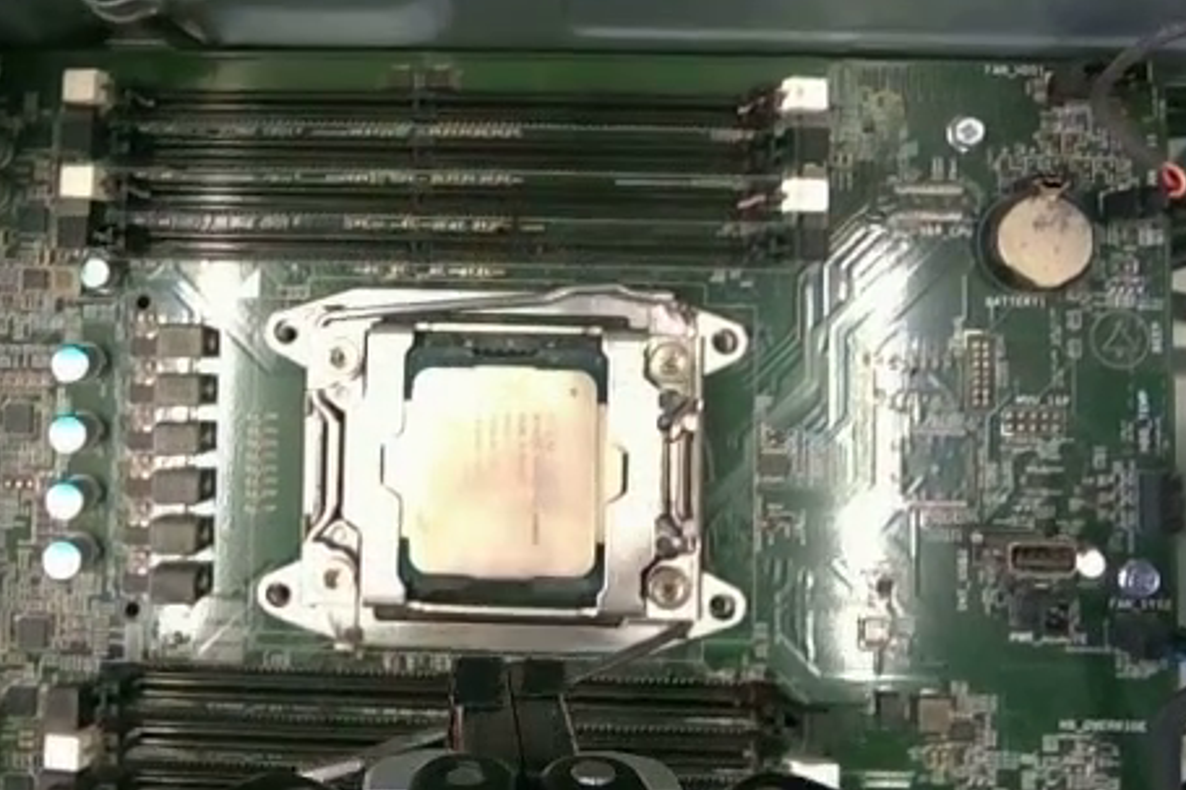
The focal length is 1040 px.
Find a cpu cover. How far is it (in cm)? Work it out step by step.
Position in the image: (639, 454)
Endpoints: (307, 470), (701, 474)
Size in the image = √((701 - 307)² + (474 - 470)²) = 394 px
Real size ≈ 8.2 cm
Distance from the camera = focal length × real size / size in the image = 1040 × 8.2 / 394 = 21.6 cm
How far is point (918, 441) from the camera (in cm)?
21.9
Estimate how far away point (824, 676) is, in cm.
21.6
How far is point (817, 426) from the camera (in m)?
0.22
